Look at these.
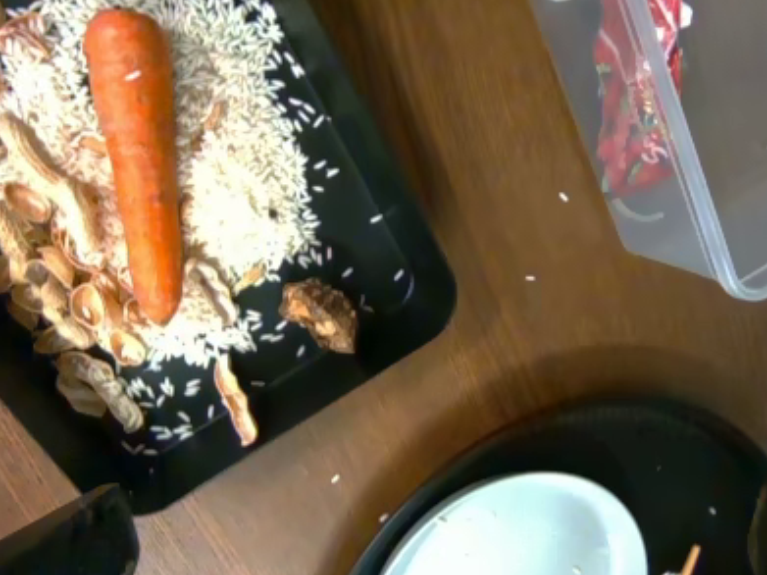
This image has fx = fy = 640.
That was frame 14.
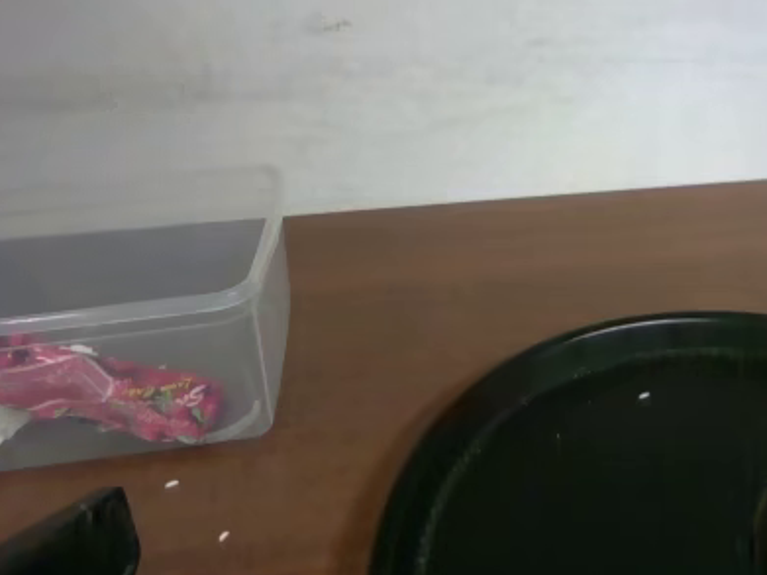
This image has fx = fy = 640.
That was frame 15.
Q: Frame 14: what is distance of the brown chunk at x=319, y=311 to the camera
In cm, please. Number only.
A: 30.7
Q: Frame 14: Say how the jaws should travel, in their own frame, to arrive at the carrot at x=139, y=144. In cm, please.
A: left: 12.7 / up: 1.2 / forward: 19.1
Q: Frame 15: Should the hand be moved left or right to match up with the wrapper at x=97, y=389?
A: left
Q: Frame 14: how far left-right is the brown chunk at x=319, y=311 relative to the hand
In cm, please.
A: left: 6.2
